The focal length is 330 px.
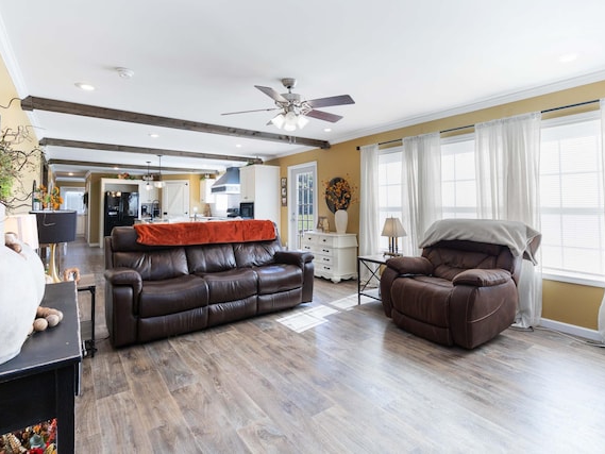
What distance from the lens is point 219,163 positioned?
864 cm

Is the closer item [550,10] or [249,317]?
[550,10]

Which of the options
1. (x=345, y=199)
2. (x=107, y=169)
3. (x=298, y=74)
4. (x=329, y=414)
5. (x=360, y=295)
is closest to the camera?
(x=329, y=414)

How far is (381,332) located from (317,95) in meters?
2.64

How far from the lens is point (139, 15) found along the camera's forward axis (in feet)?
7.05

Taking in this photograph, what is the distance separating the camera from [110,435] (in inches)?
71.6

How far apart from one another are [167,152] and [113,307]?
16.3 ft

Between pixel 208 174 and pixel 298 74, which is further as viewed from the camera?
pixel 208 174

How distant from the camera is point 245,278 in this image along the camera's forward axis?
11.8ft

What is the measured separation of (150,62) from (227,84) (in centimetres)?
73

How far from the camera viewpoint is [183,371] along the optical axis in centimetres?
253

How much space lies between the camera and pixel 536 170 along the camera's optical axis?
3.38m

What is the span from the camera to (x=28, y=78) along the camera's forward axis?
3.16 meters

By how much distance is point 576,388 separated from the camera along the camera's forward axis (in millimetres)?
2264

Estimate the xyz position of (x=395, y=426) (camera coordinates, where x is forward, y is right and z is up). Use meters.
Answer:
(1.88, 0.53, -1.15)

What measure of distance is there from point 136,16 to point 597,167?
13.5 feet

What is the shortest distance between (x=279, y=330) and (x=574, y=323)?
2950 mm

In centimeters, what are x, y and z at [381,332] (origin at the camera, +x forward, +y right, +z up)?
(329, 80, -106)

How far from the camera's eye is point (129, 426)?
6.21ft

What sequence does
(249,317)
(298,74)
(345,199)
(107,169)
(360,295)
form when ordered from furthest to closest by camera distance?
(107,169) → (345,199) → (360,295) → (249,317) → (298,74)

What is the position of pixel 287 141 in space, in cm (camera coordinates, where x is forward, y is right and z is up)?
(577, -26, 150)

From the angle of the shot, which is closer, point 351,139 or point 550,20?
point 550,20

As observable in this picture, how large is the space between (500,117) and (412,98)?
1.02 metres
